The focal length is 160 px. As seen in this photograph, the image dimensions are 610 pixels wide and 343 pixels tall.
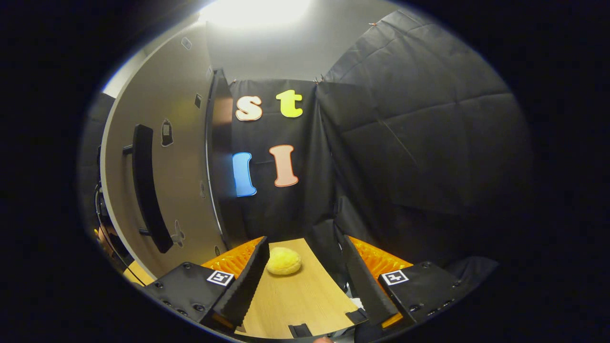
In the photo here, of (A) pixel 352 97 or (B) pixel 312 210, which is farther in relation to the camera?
(B) pixel 312 210

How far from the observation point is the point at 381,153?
562 millimetres

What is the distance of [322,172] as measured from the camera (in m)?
1.032

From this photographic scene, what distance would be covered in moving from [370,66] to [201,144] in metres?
0.741

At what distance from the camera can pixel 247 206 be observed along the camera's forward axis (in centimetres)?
90.6

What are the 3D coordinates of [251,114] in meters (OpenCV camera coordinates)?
(-0.380, -0.472, 0.926)

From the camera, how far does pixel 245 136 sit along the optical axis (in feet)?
2.997

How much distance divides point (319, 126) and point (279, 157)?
39.1 cm

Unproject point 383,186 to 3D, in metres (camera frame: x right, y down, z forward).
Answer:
(0.331, 0.060, 0.592)

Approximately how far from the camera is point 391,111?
1.492ft

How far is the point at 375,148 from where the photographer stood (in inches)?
23.30

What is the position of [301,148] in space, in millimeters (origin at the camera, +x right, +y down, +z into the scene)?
(-31, -205, 1046)

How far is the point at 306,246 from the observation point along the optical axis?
2.616 feet

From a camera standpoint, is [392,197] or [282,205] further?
[282,205]

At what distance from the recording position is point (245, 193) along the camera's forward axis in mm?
874

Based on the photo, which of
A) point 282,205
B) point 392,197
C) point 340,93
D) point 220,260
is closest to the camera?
point 220,260

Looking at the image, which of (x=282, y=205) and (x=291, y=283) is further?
(x=282, y=205)

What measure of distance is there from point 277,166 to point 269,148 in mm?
140

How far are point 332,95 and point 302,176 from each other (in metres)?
0.654

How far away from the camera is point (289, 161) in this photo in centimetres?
102.0

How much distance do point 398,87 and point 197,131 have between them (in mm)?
659

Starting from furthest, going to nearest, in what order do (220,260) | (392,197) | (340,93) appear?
(340,93) > (392,197) > (220,260)

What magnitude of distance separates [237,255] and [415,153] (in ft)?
1.756
